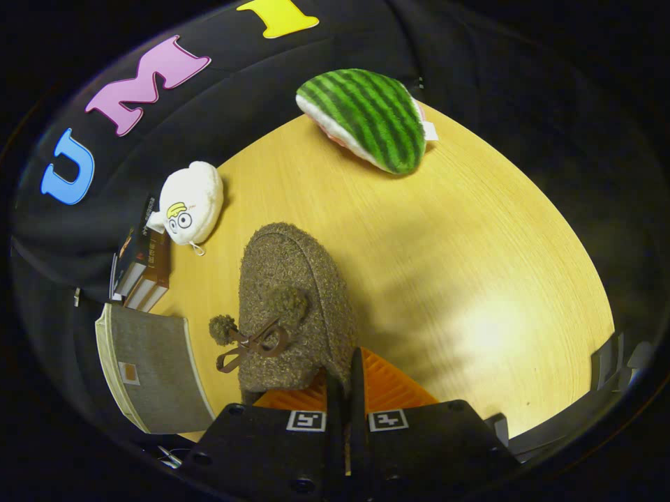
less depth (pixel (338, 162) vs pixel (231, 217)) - Pixel (338, 162).
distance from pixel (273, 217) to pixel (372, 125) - 0.223 m.
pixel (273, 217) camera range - 0.365 m.
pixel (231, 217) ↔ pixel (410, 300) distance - 0.375 m.
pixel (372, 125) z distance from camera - 0.234 m.
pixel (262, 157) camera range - 0.487 m.
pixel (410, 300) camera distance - 0.223 m.
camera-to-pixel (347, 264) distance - 0.272 m.
